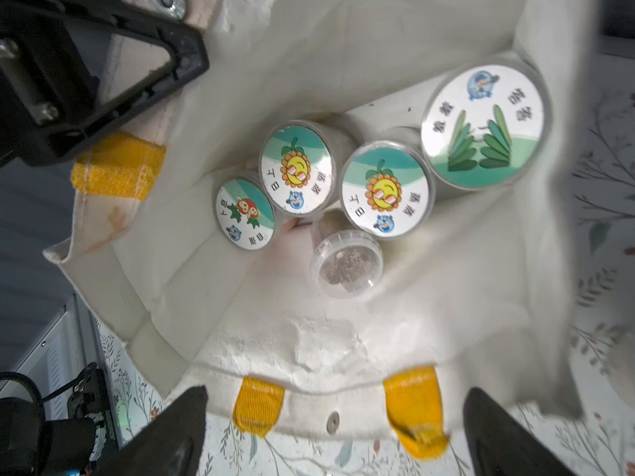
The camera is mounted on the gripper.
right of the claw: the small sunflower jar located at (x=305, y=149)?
No.
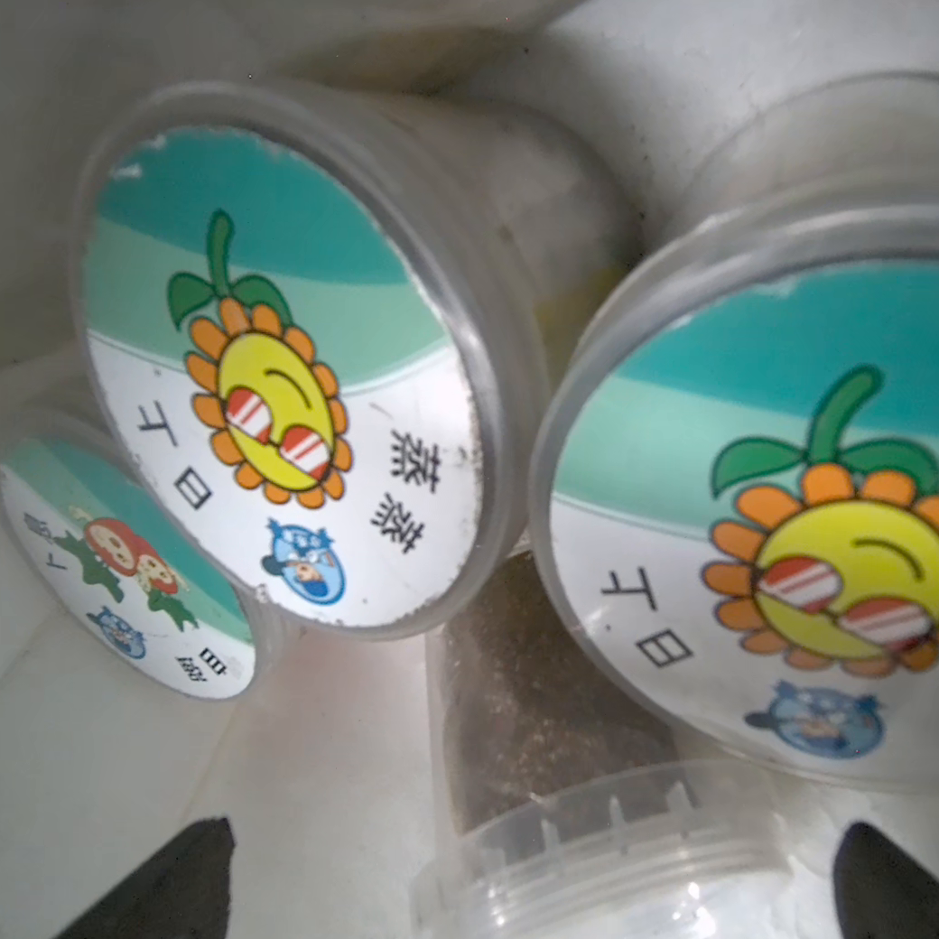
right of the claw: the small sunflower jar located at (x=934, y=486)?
Yes.
